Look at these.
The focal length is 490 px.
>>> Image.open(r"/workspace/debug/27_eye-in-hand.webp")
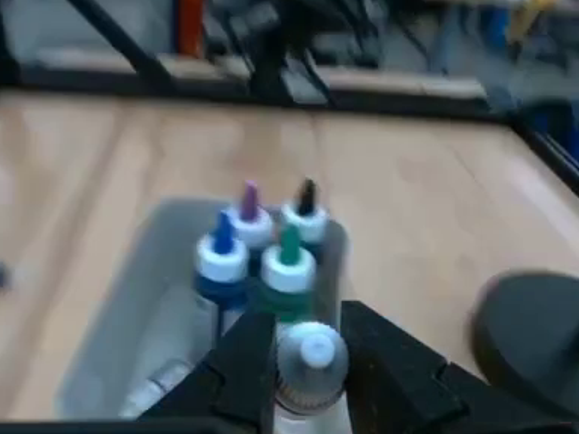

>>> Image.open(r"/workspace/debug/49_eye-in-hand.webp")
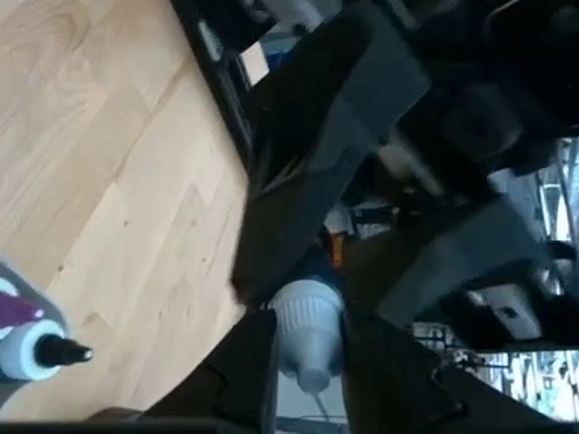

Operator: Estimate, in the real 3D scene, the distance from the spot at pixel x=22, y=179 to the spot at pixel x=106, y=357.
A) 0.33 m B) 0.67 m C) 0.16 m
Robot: C)
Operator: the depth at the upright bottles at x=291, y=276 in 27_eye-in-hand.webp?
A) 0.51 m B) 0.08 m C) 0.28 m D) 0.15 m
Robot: C)
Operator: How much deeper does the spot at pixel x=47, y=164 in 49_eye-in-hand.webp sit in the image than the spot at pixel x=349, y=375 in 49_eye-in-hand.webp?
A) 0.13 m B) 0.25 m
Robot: B)
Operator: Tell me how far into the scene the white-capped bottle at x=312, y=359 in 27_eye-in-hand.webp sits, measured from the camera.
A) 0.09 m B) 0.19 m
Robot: A)
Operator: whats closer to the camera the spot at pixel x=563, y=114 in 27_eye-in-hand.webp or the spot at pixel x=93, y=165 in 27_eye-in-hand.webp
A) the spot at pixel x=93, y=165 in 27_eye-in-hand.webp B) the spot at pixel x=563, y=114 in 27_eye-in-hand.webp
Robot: A)
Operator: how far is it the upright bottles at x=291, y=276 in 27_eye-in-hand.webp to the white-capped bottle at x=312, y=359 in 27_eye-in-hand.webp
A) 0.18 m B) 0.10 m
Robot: A)
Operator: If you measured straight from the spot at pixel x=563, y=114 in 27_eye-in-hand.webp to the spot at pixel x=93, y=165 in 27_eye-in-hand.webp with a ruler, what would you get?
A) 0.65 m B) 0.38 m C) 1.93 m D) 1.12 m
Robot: A)
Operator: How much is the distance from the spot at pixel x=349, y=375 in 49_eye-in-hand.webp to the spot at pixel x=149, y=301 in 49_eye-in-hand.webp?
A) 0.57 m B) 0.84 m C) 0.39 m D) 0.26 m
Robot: C)
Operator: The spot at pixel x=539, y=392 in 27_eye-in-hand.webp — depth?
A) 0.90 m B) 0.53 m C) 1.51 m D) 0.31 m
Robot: D)
